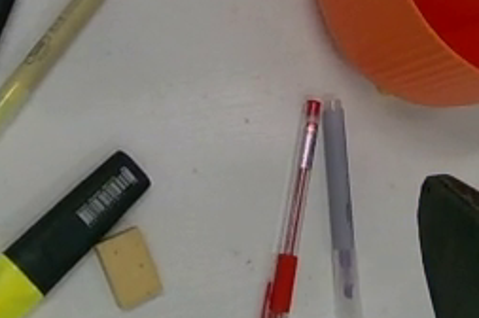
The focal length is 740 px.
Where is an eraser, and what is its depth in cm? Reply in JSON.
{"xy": [125, 260], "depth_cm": 34.7}
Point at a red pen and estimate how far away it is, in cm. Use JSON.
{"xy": [277, 301], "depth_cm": 37.4}
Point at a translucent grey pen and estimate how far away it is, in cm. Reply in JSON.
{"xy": [332, 118], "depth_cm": 40.2}
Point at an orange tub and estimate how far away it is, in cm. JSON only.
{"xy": [449, 12], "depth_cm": 37.9}
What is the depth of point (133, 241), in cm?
35.0
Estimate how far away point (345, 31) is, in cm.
38.0
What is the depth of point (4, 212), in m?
0.343
